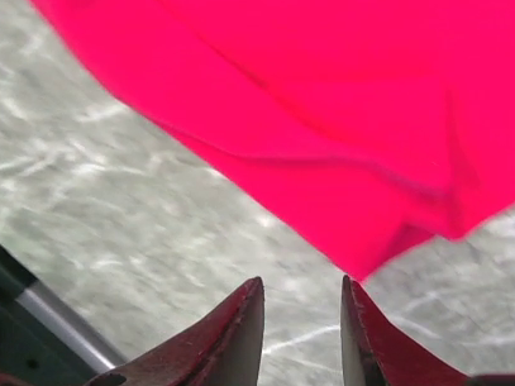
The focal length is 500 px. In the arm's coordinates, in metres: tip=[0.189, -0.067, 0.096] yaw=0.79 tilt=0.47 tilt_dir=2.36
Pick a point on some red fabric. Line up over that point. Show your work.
Red fabric: at (390, 82)
Spot straight below the gripper: (308, 197)
Error right in the picture ≈ 0.034 m
Error up in the picture ≈ 0.051 m
Picture right, in the arm's axes = (cos(yaw), sin(yaw)) = (cos(0.79), sin(0.79)) = (0.704, 0.710)
Picture up, in the arm's axes = (-sin(yaw), cos(yaw)) = (-0.710, 0.704)
Move = error right · picture right + error up · picture up = 0.034 · (0.704, 0.710) + 0.051 · (-0.710, 0.704) = (-0.012, 0.060) m
Goal = tip + move = (0.189, -0.067) + (-0.012, 0.060) = (0.177, -0.007) m
Length of the move = √((-0.012)² + 0.060²) = 0.061 m
Lined up before moving (within 0.02 m)? 0.061 ≥ 0.02, so no
